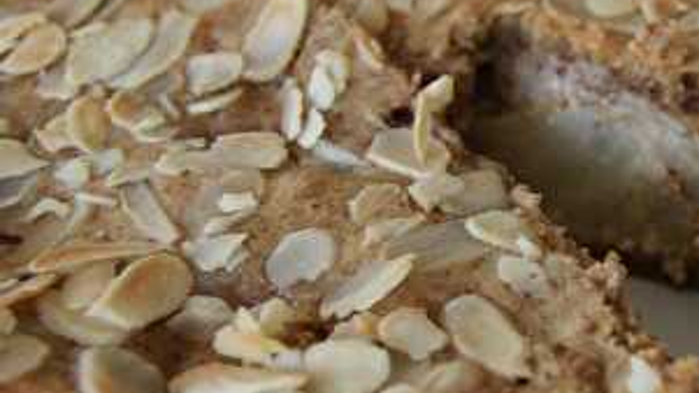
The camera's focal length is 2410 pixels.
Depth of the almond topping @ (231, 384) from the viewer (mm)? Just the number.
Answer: 300
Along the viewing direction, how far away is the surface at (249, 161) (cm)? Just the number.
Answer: 34.1
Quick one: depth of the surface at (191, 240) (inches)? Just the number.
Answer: 13.0
